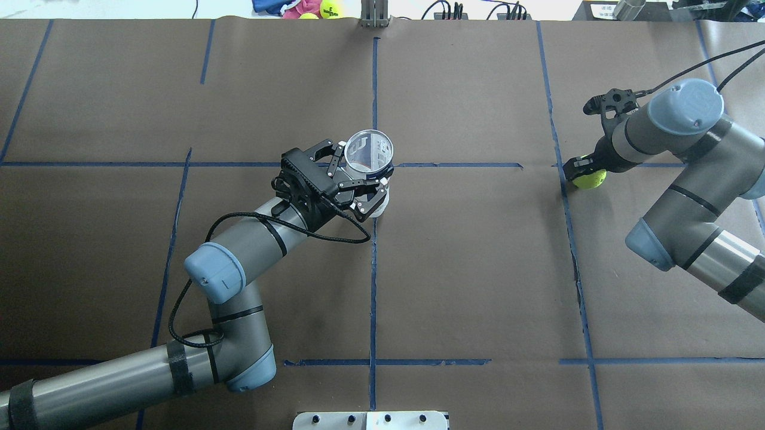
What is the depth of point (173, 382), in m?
0.55
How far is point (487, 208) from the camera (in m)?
0.86
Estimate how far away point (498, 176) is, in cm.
89.1
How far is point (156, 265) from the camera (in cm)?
81.6
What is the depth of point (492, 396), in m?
0.73
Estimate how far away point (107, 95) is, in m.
0.95
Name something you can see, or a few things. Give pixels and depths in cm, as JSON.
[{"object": "pink and blue cloth pile", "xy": [284, 9], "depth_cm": 115.5}, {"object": "yellow tennis ball on desk", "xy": [328, 9], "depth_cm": 112.4}, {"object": "aluminium frame post", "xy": [374, 13], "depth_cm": 99.1}]
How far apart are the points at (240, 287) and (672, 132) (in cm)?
61.8
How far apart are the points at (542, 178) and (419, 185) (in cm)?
26.4
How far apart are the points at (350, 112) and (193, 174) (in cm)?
36.2
